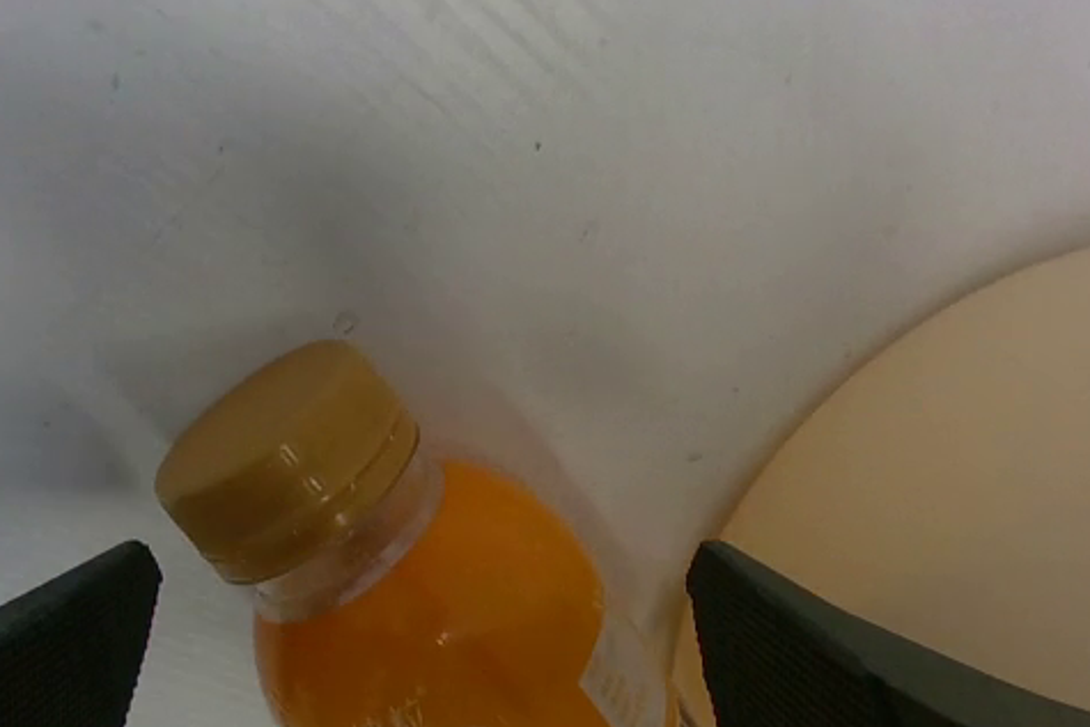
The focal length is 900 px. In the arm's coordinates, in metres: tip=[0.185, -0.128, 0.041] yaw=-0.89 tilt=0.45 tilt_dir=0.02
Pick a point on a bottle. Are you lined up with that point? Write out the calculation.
Bottle: at (457, 702)
Going straight down, the gripper lands at: (410, 604)
Error right in the picture ~ 0.003 m
Error up in the picture ~ -0.006 m
Picture right, in the arm's axes = (cos(yaw), sin(yaw)) = (cos(-0.89), sin(-0.89)) = (0.629, -0.777)
Picture up, in the arm's axes = (-sin(yaw), cos(yaw)) = (0.777, 0.629)
Move = error right * picture right + error up * picture up = 0.003 * (0.629, -0.777) + (-0.006) * (0.777, 0.629) = (-0.003, -0.006) m
Goal = tip + move = (0.185, -0.128) + (-0.003, -0.006) = (0.182, -0.134) m
Distance to move = sqrt((-0.003)**2 + (-0.006)**2) = 0.007 m
Lined up (within 0.02 m)? 0.007 < 0.02, so yes
